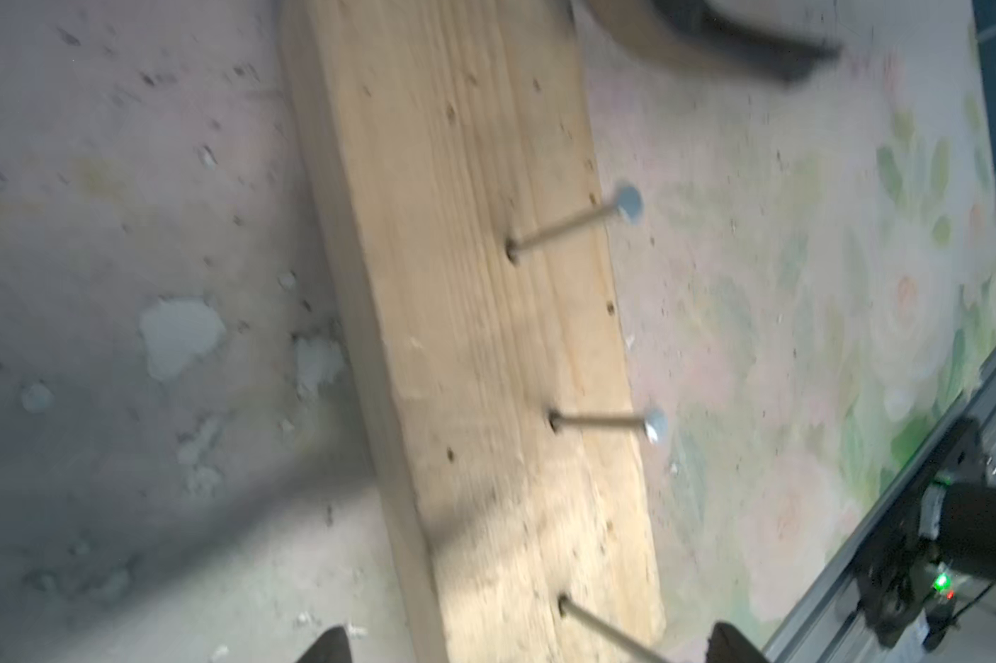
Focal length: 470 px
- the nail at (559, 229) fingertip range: 0.099m.
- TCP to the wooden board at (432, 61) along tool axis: 0.082m.
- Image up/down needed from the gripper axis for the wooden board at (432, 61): Up.
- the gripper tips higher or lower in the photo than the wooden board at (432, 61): Lower.
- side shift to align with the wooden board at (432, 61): Left by 0.025m.
